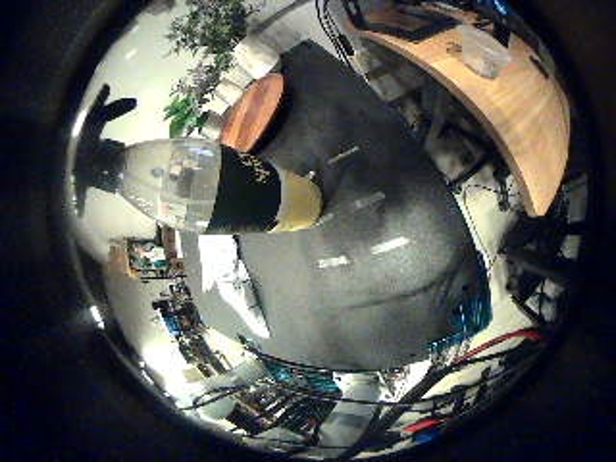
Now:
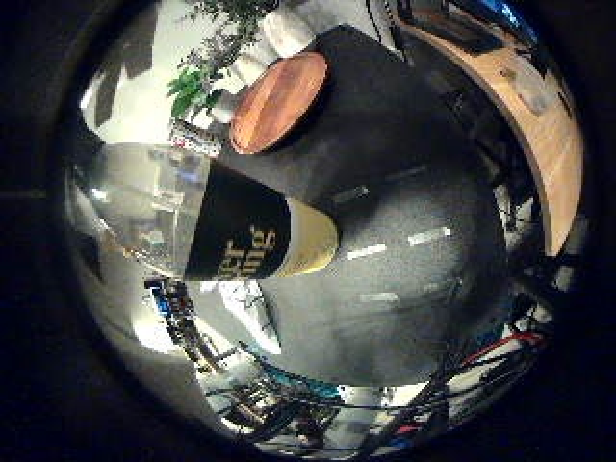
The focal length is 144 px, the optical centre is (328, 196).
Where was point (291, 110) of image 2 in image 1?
[262, 120]
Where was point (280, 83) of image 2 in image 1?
[254, 100]
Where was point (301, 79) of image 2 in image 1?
[269, 94]
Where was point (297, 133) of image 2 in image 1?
[266, 139]
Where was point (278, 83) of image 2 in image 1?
[252, 100]
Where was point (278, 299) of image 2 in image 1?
[262, 279]
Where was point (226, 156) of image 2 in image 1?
hidden
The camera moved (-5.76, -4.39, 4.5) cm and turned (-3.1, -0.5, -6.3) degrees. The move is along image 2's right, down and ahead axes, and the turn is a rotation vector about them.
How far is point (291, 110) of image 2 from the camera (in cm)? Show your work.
In image 1: (262, 120)
Lens distortion: too large to triangulate
Depth ≈ 20.6 cm
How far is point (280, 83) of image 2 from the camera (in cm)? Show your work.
In image 1: (254, 100)
Lens distortion: too large to triangulate
Depth ≈ 23.9 cm
